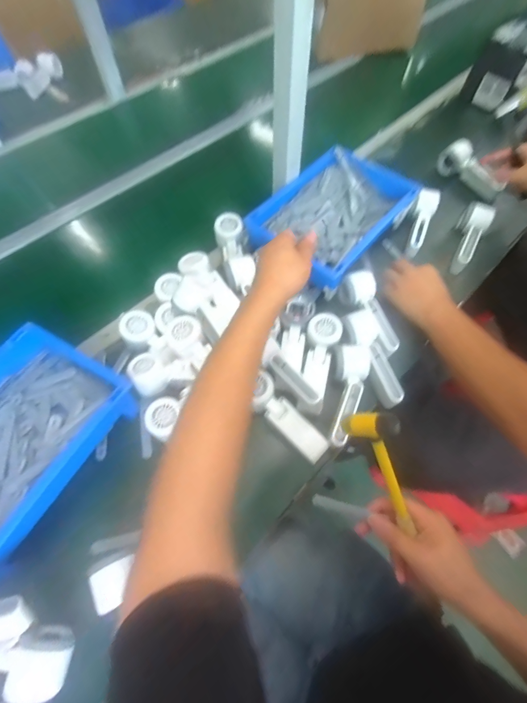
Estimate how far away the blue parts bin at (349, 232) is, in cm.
67.9
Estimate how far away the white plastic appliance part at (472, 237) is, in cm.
67.7
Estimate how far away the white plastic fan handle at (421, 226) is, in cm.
68.0
